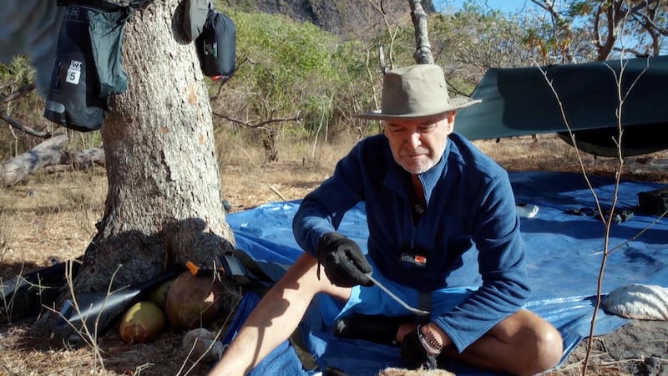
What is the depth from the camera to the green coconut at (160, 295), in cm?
265.0
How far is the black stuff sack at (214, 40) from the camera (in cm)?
289.6
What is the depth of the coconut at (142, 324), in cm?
246.3
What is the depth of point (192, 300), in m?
2.508
